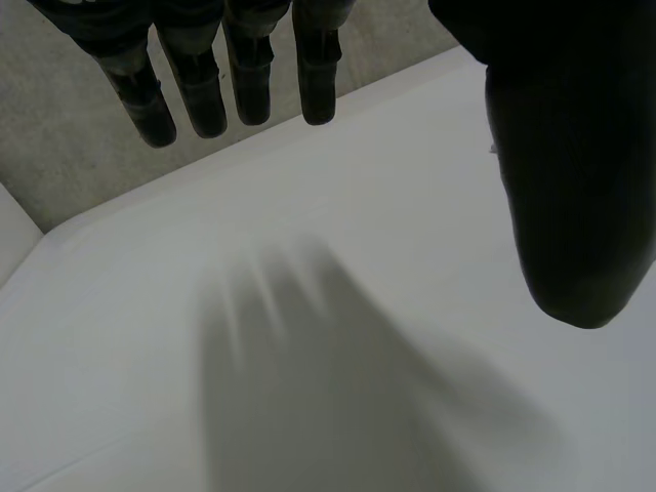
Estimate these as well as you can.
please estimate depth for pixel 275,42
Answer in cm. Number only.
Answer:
62.7
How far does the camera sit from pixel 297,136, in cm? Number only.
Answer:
59.0
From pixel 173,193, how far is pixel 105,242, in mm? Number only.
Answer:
115
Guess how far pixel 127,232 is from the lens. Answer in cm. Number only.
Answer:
48.7
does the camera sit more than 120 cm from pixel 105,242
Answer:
no
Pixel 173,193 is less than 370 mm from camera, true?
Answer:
no
